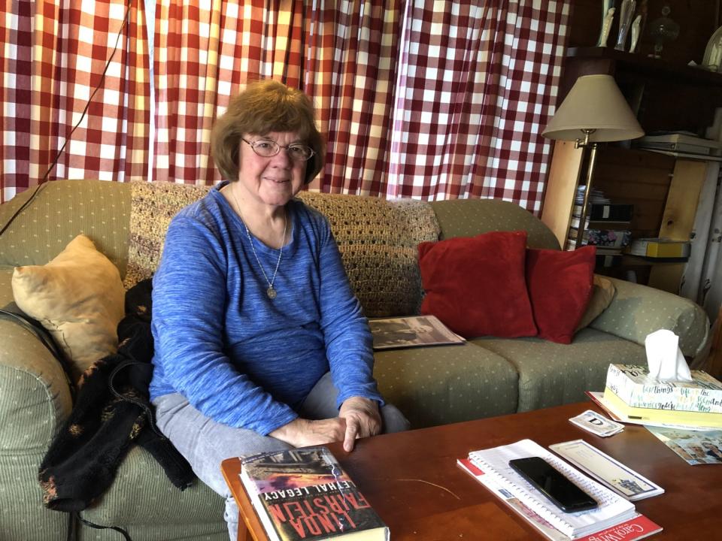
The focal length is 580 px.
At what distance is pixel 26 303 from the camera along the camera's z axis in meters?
1.30

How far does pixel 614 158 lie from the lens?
3.28 metres

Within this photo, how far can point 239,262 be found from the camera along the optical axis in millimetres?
1288

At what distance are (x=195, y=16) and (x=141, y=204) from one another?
2.56ft

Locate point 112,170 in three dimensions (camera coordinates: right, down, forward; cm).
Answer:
(-90, -36, 210)

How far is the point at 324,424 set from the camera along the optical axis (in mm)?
1163

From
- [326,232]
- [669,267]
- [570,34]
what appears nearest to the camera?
[326,232]

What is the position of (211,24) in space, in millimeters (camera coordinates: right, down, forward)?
(-551, -910, 2137)

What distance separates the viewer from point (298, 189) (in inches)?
55.8

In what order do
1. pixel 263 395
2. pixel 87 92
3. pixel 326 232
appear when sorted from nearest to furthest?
pixel 263 395
pixel 326 232
pixel 87 92

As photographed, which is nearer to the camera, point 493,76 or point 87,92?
point 87,92

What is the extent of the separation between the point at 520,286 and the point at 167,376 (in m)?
1.33

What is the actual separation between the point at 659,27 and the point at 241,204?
277cm

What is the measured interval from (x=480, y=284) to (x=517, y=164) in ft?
3.62

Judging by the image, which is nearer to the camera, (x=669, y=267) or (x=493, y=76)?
(x=493, y=76)

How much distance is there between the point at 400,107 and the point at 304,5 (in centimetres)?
62

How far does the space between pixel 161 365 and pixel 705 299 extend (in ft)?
11.7

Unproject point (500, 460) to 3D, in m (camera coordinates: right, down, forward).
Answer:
(0.25, 0.35, 1.05)

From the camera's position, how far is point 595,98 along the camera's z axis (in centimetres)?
236

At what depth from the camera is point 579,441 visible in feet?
3.86

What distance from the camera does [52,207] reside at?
5.69 ft

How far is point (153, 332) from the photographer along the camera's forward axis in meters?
1.30
